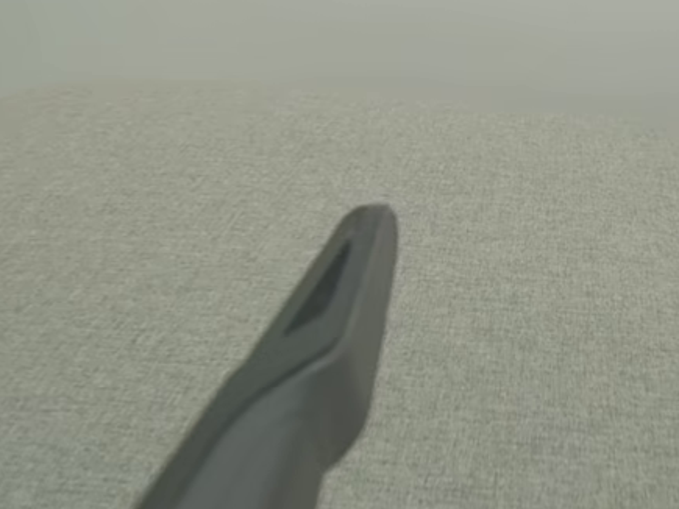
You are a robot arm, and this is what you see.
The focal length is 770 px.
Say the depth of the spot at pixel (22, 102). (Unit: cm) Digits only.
49.9
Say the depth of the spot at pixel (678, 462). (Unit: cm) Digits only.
21.8
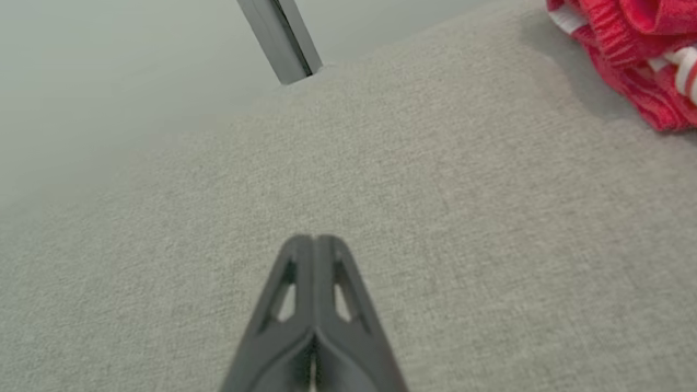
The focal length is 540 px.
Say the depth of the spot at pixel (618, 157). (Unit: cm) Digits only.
22.2
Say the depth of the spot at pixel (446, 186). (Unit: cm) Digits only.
24.5
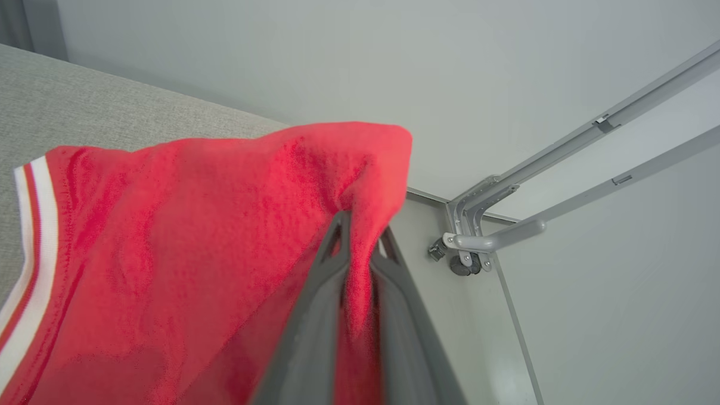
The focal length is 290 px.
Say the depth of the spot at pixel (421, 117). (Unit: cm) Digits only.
60.8
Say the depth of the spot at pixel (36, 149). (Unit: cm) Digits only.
17.4
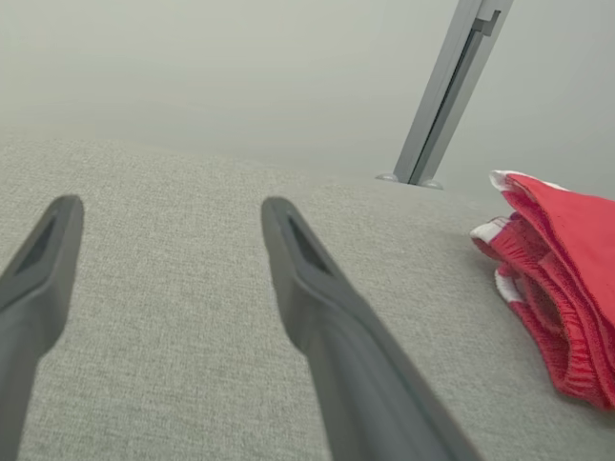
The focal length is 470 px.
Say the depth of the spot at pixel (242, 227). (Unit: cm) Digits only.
33.3
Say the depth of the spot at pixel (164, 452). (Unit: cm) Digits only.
19.3
